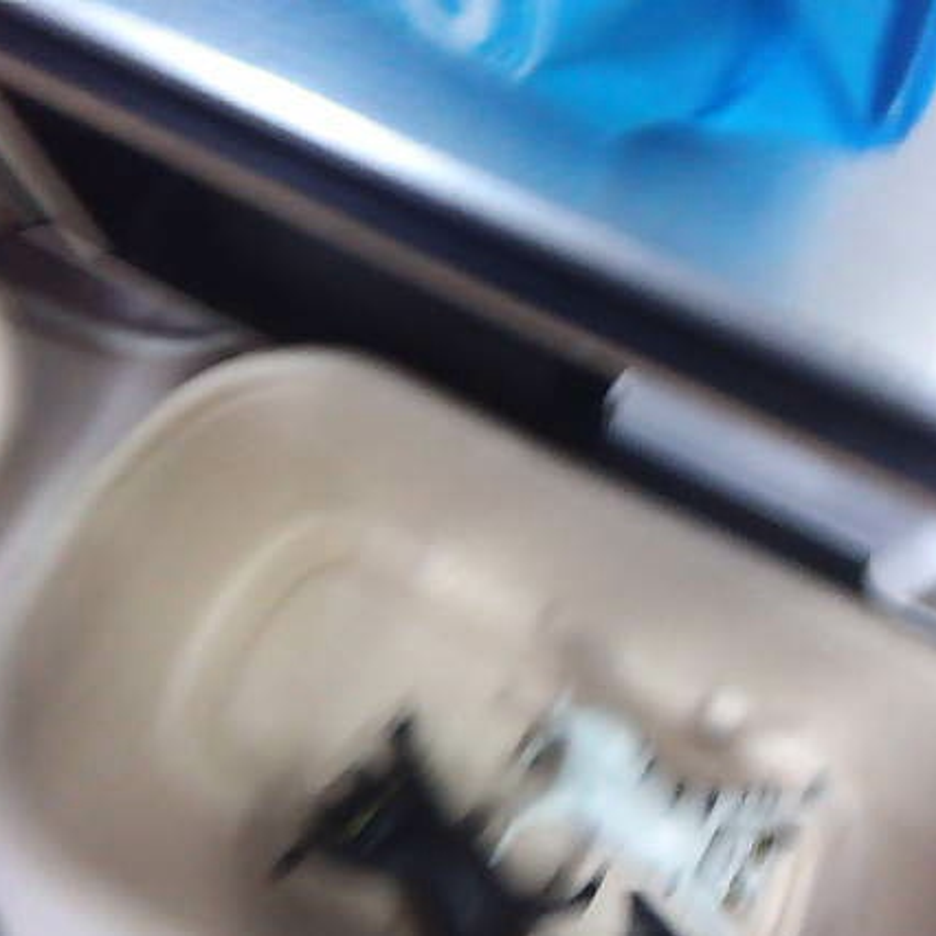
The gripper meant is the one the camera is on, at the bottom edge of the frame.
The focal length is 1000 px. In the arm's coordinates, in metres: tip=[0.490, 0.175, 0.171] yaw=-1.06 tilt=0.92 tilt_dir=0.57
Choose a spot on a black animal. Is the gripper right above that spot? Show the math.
Black animal: at (387, 825)
Where the gripper would land: (409, 911)
Gap right in the image ≈ -0.005 m
Gap up in the image ≈ 0.016 m
Image right, in the arm's axes = (cos(yaw), sin(yaw)) = (cos(-1.06), sin(-1.06)) = (0.489, -0.872)
Image up, in the arm's axes = (-sin(yaw), cos(yaw)) = (0.872, 0.489)
Move = gap right × image right + gap up × image up = -0.005 × (0.489, -0.872) + 0.016 × (0.872, 0.489) = (0.012, 0.012) m
Target = tip + move = (0.490, 0.175) + (0.012, 0.012) = (0.502, 0.187) m
Distance to move = √(0.012² + 0.012²) = 0.017 m
Lined up (within 0.02 m)? 0.017 < 0.02, so yes
